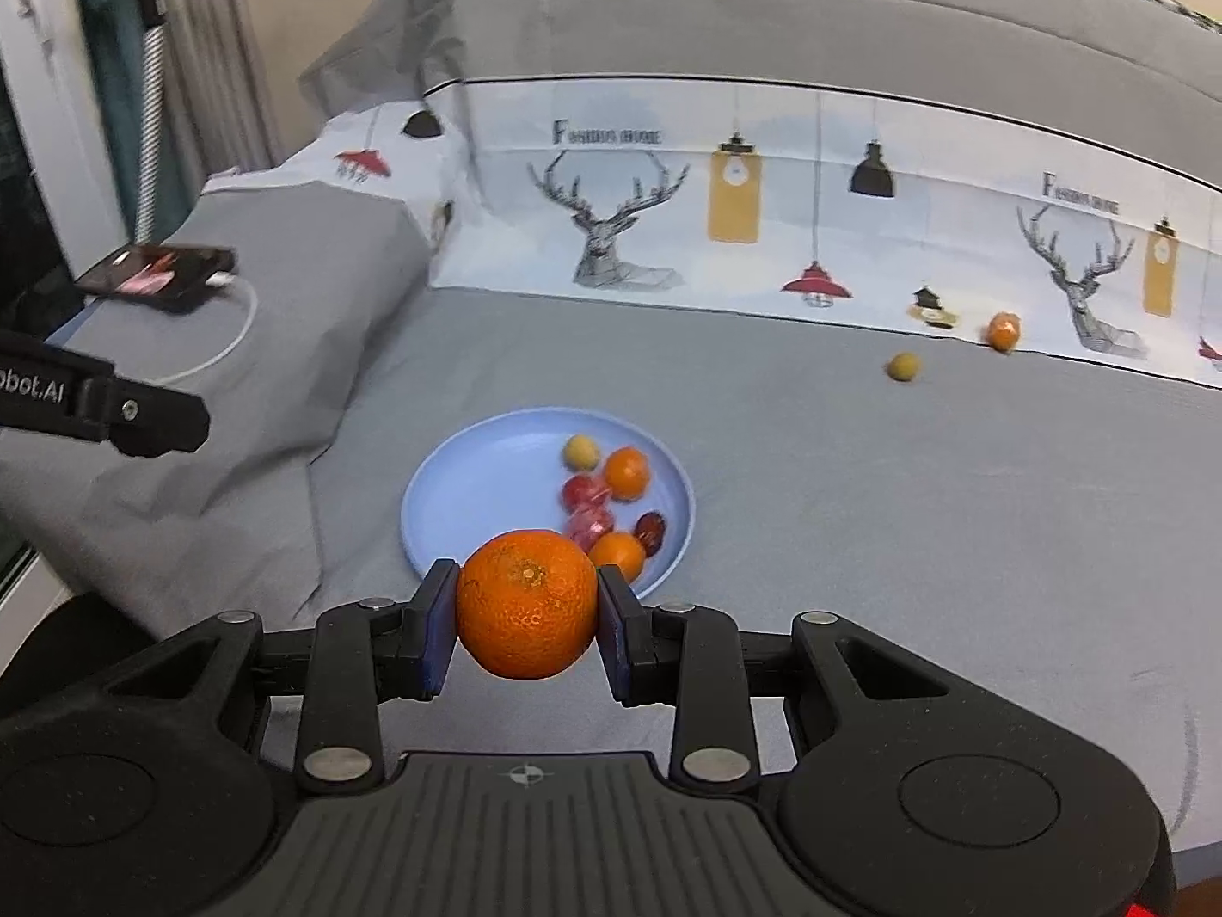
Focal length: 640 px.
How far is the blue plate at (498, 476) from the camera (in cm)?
45.3
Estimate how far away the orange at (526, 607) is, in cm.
13.0
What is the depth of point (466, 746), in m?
0.327
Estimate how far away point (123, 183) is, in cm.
88.4
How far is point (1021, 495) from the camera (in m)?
0.405
